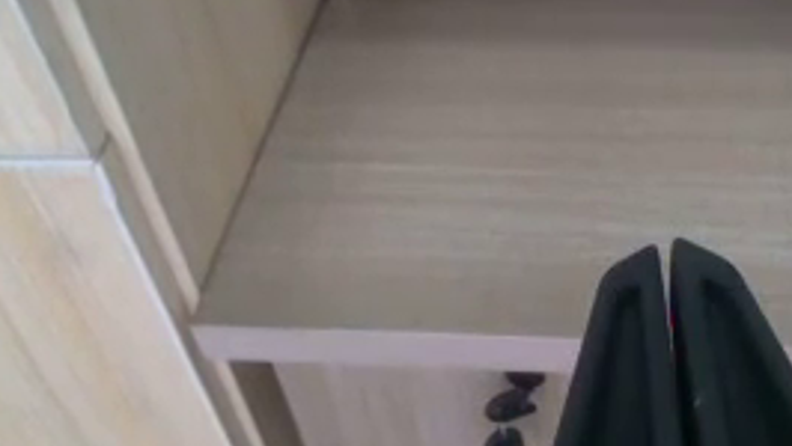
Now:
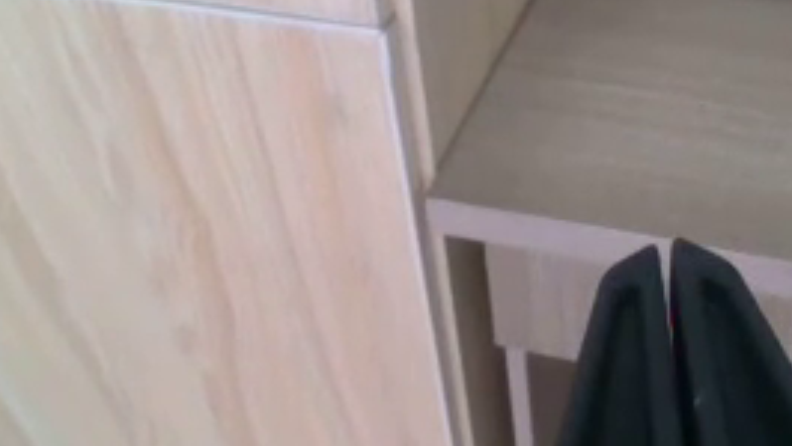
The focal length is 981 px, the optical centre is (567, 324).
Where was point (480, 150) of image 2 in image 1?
[250, 258]
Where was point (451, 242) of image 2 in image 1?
[235, 365]
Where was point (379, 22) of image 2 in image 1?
[90, 151]
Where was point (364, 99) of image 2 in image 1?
[93, 234]
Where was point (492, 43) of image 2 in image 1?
[250, 133]
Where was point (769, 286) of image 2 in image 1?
hidden
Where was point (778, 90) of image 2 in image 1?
[565, 144]
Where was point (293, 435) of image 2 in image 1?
out of view
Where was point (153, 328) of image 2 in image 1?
out of view
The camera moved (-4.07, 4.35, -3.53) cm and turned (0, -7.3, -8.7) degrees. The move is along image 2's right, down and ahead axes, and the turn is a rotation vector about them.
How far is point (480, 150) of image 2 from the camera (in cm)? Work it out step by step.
Match in image 1: (250, 258)
Lens distortion: small
Without the rotation = (250, 258) rotated by (0, 7.3, 8.7) degrees = (396, 224)
Parallax in x = 396 - 480 = -84 px
Pixels from centre = 396 - 567 = -171 px
Depth = (focal length * move right - pixels from centre * move ahead) / parallax = (981 * (-4.07) - (-171) * (-3.53)) / (-84) = (-3992.67 - 603.63) / (-84) = -4596.3 / (-84) = 54.7 cm
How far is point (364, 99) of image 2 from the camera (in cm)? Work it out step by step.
Match in image 1: (93, 234)
Lens distortion: small
Without the rotation = (93, 234) rotated by (0, 7.3, 8.7) degrees = (256, 180)
Parallax in x = 256 - 364 = -108 px
Pixels from centre = 256 - 567 = -311 px
Depth = (focal length * move right - pixels from centre * move ahead) / parallax = (981 * (-4.07) - (-311) * (-3.53)) / (-108) = (-3992.67 - 1097.83) / (-108) = -5090.5 / (-108) = 47.1 cm
